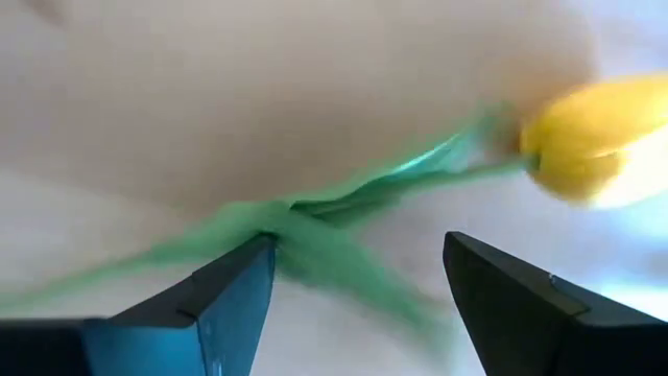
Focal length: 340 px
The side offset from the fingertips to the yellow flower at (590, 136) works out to 7.3 centimeters right.
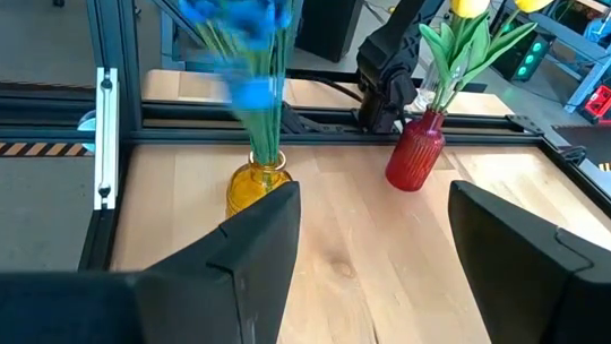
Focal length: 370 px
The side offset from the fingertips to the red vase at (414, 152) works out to 9.1 centimeters right.
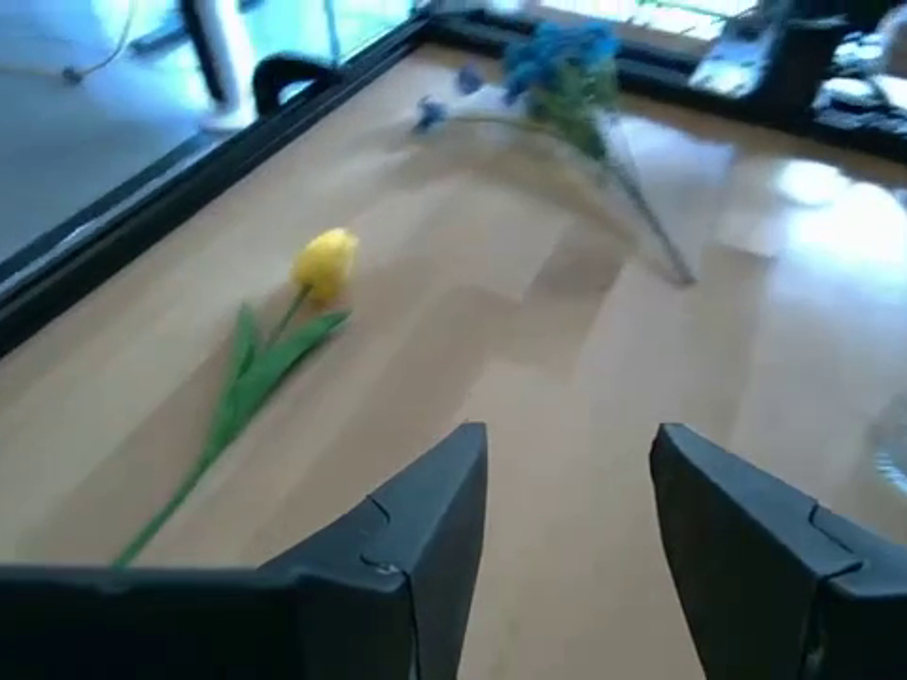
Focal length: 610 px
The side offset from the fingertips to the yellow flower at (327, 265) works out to 11.5 centimeters left.
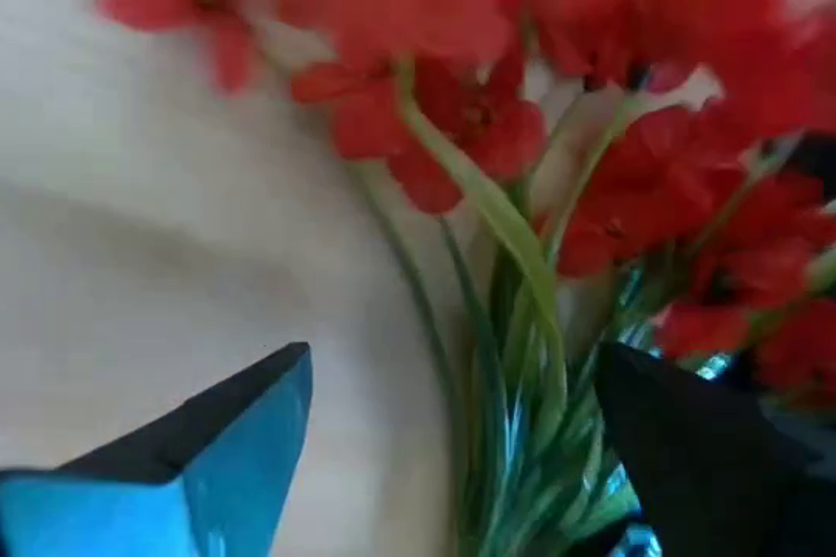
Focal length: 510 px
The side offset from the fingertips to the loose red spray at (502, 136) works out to 0.8 centimeters right.
